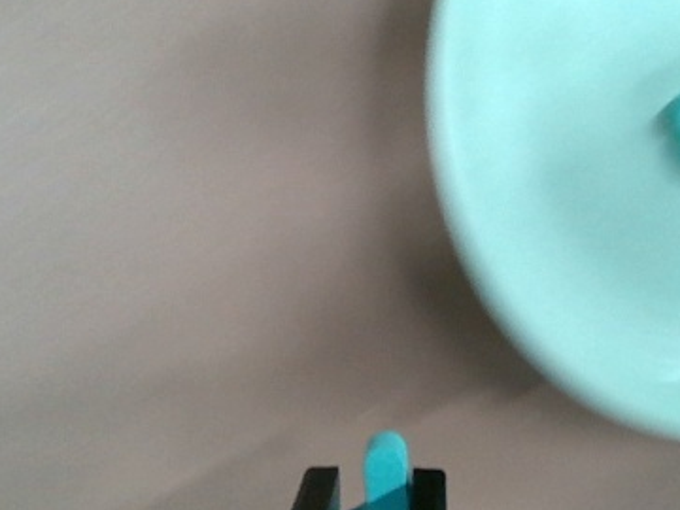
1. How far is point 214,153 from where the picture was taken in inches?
7.4 in
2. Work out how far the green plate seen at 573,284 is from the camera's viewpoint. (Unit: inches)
7.7 in
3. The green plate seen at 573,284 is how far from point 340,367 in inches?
2.7 in
